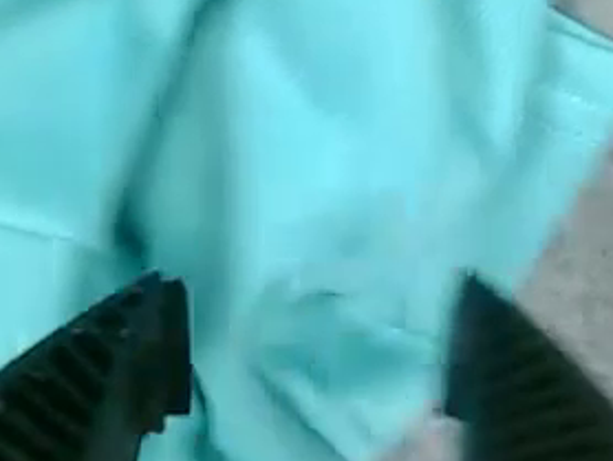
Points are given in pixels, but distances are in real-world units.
> How far does point (x=554, y=204) sit from point (x=386, y=402)?
Around 0.052 metres.
> How far does the camera sit from point (x=415, y=398)?
Around 0.208 metres.
> Range to point (x=170, y=398)?
I'd estimate 0.131 metres.
